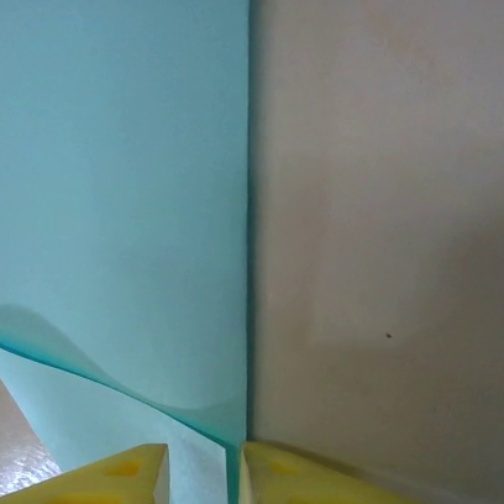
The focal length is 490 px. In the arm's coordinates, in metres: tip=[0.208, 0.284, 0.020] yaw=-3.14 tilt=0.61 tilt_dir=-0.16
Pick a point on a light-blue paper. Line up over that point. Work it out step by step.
Light-blue paper: pixel (89, 115)
Where the gripper would land: (226, 445)
Error right in the picture ≈ -0.033 m
Error up in the picture ≈ 0.064 m
Picture right, in the arm's axes = (cos(yaw), sin(yaw)) = (cos(-3.14), sin(-3.14)) = (-1.000, -0.002)
Picture up, in the arm's axes = (-sin(yaw), cos(yaw)) = (0.002, -1.000)
Move = error right × picture right + error up × picture up = -0.033 × (-1.000, -0.002) + 0.064 × (0.002, -1.000) = (0.033, -0.064) m
New position = tip + move = (0.208, 0.284) + (0.033, -0.064) = (0.241, 0.220) m
Distance to move = √(0.033² + (-0.064)²) = 0.072 m
Lined up before the move (within 0.02 m)? 0.072 ≥ 0.02, so no
